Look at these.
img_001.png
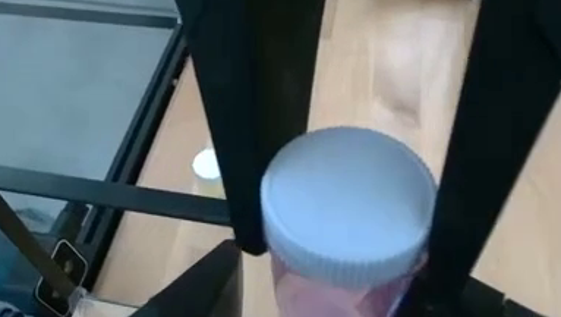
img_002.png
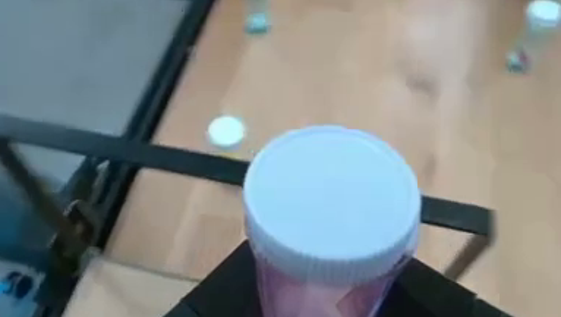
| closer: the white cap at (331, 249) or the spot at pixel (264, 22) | white cap at (331, 249) |
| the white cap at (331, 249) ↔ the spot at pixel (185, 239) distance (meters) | 0.305 |
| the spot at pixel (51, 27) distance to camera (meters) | 1.638 |
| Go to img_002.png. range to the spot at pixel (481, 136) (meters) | 0.409 |
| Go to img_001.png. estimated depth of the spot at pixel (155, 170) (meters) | 0.415 |
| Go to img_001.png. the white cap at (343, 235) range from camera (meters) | 0.067 |
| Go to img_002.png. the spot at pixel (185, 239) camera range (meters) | 0.357 |
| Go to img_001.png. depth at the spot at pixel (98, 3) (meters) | 1.834 |
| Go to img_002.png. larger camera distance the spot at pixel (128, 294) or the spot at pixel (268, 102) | spot at pixel (268, 102) |
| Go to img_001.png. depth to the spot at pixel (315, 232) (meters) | 0.067 |
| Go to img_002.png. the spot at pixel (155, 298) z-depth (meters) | 0.285 |
